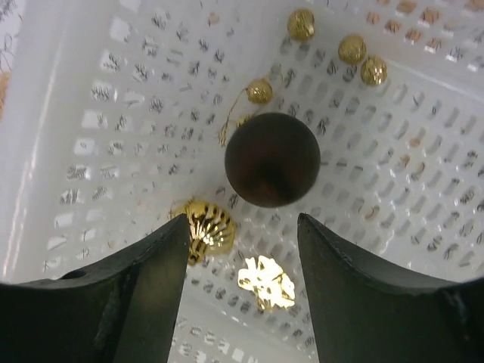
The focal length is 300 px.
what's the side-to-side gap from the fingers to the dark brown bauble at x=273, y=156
right: 0.6 inches
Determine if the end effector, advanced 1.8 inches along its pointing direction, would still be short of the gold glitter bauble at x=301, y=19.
yes
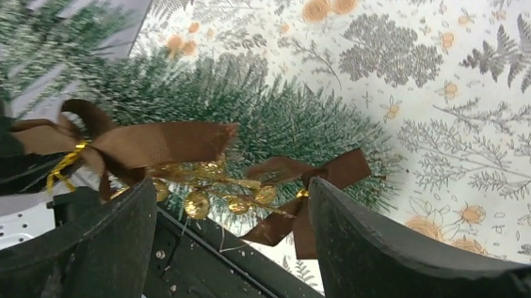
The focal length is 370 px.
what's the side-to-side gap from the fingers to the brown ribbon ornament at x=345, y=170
right: 3.1 inches
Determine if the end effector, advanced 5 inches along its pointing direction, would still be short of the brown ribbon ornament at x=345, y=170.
no
